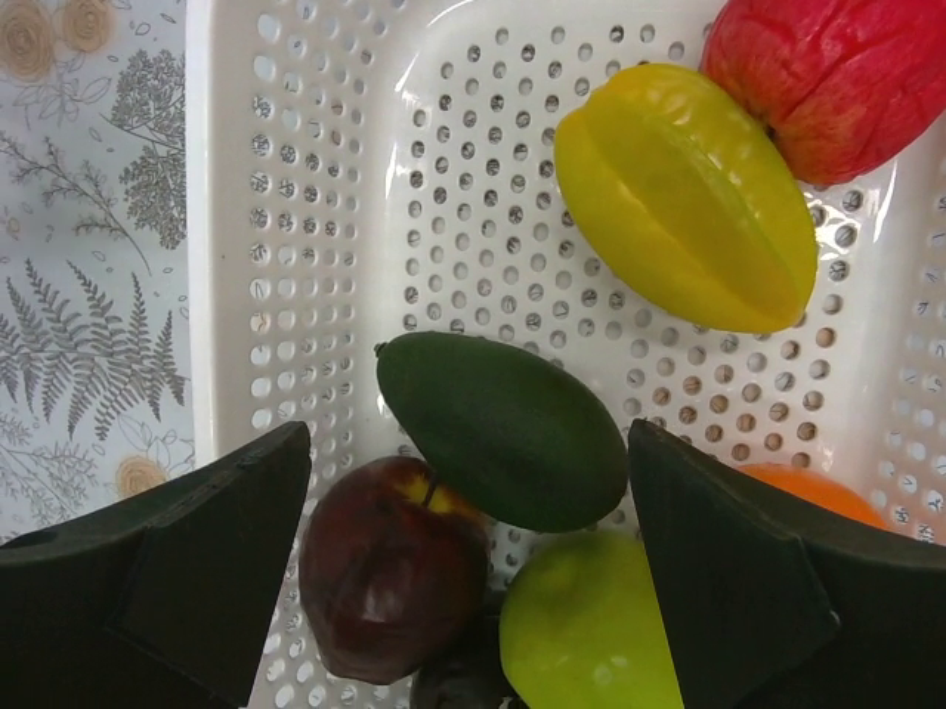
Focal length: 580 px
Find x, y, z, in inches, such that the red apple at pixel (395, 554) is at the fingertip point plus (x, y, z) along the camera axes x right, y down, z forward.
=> (-1.0, 1.9, 1.9)
